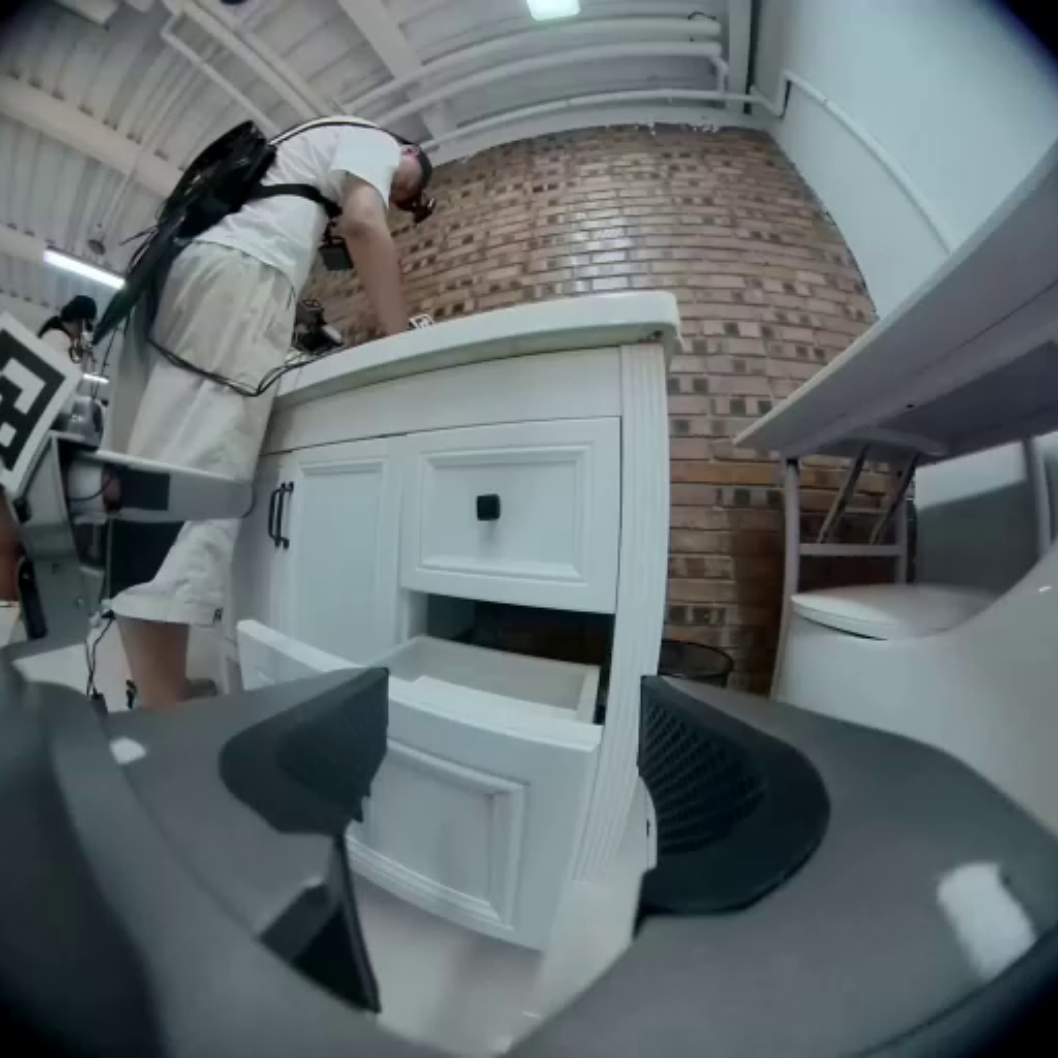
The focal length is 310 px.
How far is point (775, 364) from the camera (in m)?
0.603
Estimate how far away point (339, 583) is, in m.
0.465
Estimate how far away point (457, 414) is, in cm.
39.8
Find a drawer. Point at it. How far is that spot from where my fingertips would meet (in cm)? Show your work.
Where the fingertips would meet: pixel (489, 671), depth ≈ 10.7 cm
Drawer: pixel (513, 513), depth ≈ 36.7 cm
Forward = object depth − fingertip depth = 36.7 − 10.7 = 26.0 cm
Right of the fingertips ≈ 1.3 cm
Down from the fingertips ≈ -6.7 cm
Distance = √(forward² + right² + down²) = √(26.0² + 1.3² + (-6.7)²) = 26.9 cm
